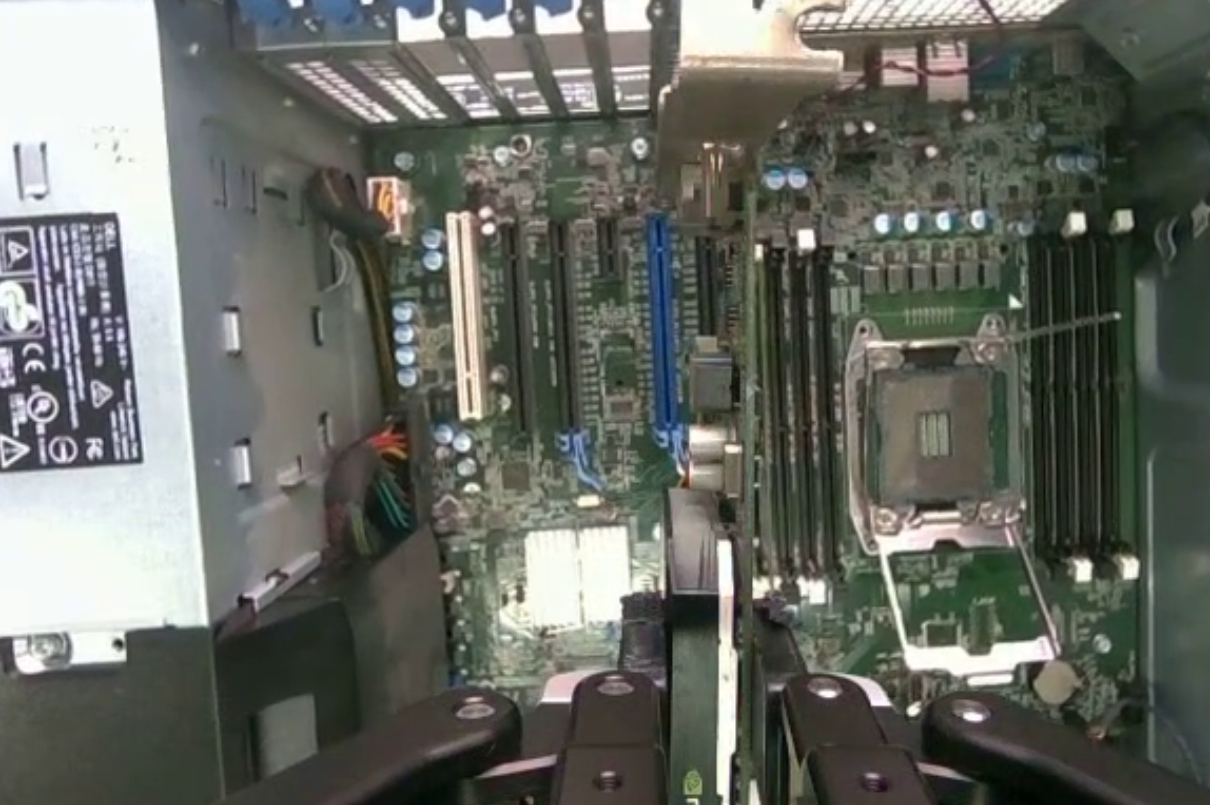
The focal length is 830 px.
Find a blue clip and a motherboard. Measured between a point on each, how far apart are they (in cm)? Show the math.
Blue clip: pixel (262, 5), depth ≈ 23.0 cm
Motherboard: pixel (913, 300), depth ≈ 35.8 cm
Difference in the image plane ≈ 23.2 cm
Depth difference = 35.8 - 23.0 = 12.8 cm
Distance = sqrt(difference in the image plane^2 + depth difference^2) = sqrt(23.2^2 + 12.8^2) = 26.5 cm
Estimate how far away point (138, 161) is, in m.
0.207
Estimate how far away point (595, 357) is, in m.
0.357
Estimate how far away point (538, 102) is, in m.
0.324
